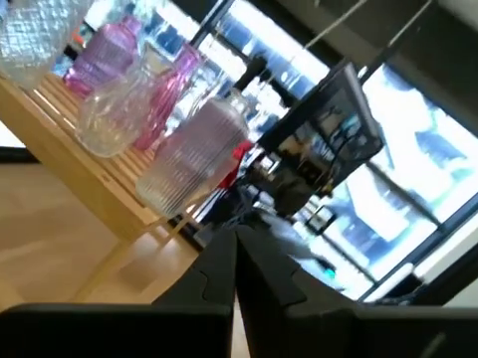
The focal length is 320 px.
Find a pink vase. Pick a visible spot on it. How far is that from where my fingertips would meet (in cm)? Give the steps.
Where the fingertips would meet: at (231, 238), depth ≈ 11.0 cm
Pink vase: at (105, 60), depth ≈ 42.3 cm
Ahead = object depth - fingertip depth = 42.3 - 11.0 = 31.3 cm
Right of the fingertips ≈ -13.8 cm
Down from the fingertips ≈ -18.0 cm
Distance = sqrt(ahead^2 + right^2 + down^2) = sqrt(31.3^2 + (-13.8)^2 + (-18.0)^2) = 38.7 cm
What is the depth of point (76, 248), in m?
0.46
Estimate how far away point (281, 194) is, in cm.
58.1
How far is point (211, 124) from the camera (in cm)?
30.7
